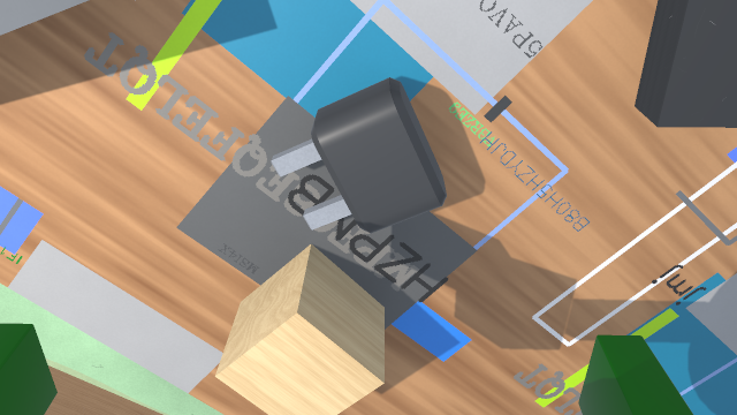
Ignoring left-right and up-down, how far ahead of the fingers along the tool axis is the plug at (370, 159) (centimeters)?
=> ~8.0 centimeters
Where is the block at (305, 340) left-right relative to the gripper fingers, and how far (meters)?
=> left: 0.011 meters
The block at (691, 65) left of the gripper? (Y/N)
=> N
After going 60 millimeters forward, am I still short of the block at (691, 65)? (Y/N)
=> Y
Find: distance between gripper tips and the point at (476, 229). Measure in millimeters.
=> ~118 millimeters
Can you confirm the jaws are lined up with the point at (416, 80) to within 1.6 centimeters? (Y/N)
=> N
